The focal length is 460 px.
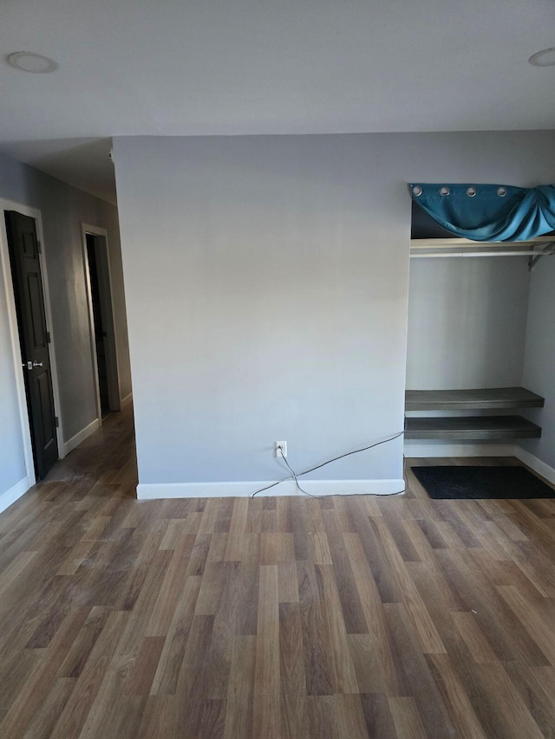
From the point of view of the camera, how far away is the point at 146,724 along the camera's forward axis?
5.38 feet

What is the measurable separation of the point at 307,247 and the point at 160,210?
1013mm

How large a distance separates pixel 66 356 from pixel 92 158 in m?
1.83

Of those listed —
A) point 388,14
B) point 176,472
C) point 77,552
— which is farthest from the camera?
point 176,472

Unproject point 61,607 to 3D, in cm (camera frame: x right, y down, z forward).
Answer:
(-106, 117, 224)

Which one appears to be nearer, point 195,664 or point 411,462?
point 195,664

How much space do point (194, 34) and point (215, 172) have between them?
1308 millimetres

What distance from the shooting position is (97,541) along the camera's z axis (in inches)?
111

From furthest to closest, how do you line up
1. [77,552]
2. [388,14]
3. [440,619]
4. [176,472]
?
[176,472], [77,552], [440,619], [388,14]

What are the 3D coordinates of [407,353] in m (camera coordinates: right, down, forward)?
(1.09, -0.14, 3.84)

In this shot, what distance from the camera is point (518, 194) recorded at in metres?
3.04

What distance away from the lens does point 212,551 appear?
2.70 m

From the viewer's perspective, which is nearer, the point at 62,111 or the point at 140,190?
the point at 62,111

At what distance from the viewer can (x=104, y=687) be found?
1795 mm

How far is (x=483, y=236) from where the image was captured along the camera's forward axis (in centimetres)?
302

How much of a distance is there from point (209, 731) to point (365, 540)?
4.69 ft

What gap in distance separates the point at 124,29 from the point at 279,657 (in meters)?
2.55

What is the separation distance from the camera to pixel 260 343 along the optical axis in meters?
3.21

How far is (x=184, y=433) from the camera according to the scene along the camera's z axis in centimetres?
330

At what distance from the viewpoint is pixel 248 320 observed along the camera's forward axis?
10.4 feet

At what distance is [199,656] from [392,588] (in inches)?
39.5

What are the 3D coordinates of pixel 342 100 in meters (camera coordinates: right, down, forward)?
(0.34, -1.41, 2.39)

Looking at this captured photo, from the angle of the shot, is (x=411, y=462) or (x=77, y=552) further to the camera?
(x=411, y=462)
